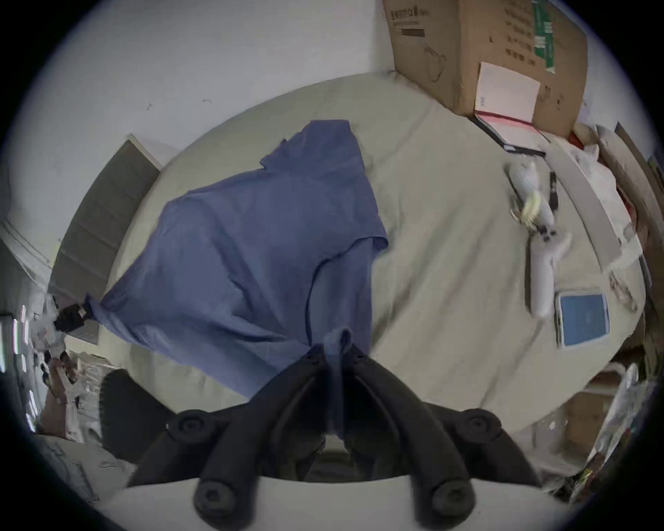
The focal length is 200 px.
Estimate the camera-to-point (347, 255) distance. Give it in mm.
214 mm.
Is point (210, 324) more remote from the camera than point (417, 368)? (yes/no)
Yes.
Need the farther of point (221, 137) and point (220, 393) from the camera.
Point (221, 137).
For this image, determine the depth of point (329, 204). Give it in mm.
249 mm.
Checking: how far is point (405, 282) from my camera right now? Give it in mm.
202 mm.
